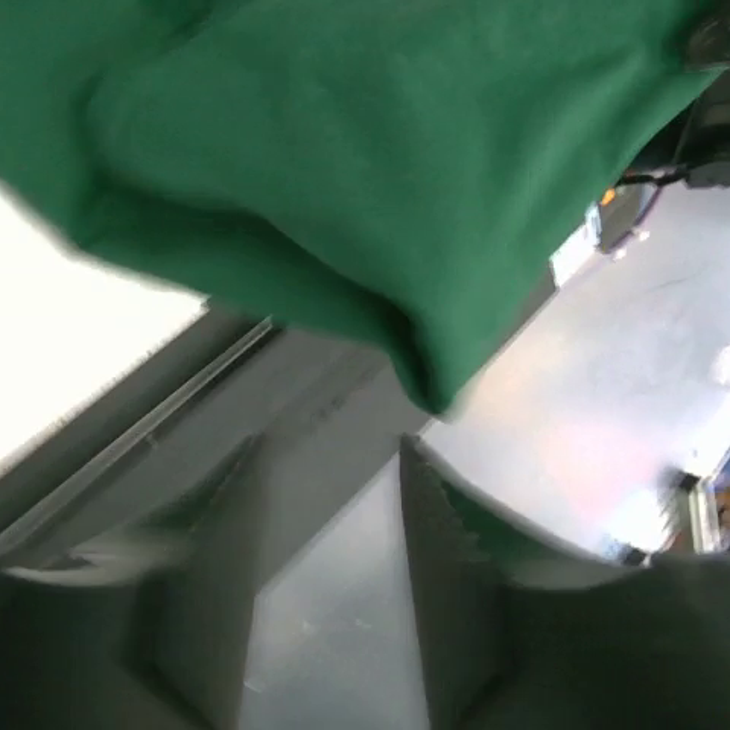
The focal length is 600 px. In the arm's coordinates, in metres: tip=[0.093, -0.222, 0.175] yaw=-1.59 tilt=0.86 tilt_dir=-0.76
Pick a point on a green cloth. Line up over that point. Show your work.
Green cloth: pixel (367, 171)
Going straight down, the gripper lands at: (116, 331)
Offset right in the image ≈ 0.055 m
Offset up in the image ≈ 0.067 m
Image right, in the arm's axes = (cos(yaw), sin(yaw)) = (cos(-1.59), sin(-1.59)) = (-0.019, -1.000)
Image up, in the arm's axes = (-sin(yaw), cos(yaw)) = (1.000, -0.019)
Move = offset right × image right + offset up × image up = 0.055 × (-0.019, -1.000) + 0.067 × (1.000, -0.019) = (0.066, -0.056) m
Target = tip + move = (0.093, -0.222) + (0.066, -0.056) = (0.159, -0.278) m
Distance to move = √(0.066² + (-0.056)²) = 0.087 m
Already lined up (within 0.02 m)? 0.087 ≥ 0.02, so no
